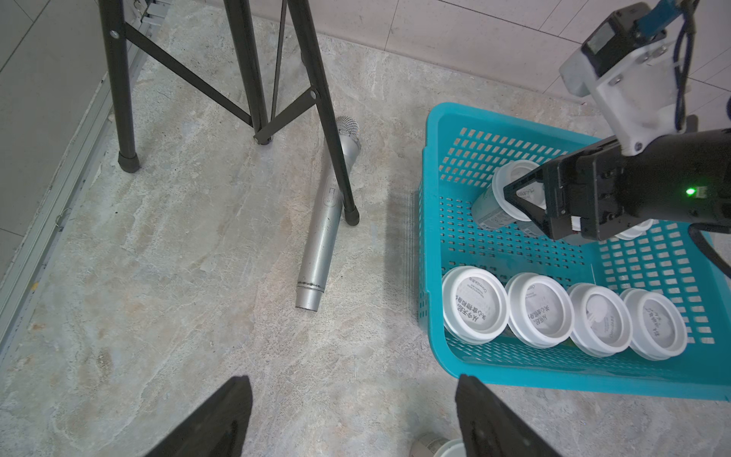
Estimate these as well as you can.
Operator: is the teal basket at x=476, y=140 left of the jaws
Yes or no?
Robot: No
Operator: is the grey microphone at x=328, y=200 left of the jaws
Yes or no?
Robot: Yes
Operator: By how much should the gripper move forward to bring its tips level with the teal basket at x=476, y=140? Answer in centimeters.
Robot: 26
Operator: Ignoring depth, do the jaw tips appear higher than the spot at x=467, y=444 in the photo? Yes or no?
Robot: Yes
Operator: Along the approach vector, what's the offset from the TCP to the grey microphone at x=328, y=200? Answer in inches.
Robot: 9
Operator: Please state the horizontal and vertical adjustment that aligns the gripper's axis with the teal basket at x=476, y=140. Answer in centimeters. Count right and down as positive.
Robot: [14, -5]
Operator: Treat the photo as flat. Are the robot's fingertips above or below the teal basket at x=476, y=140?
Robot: Below
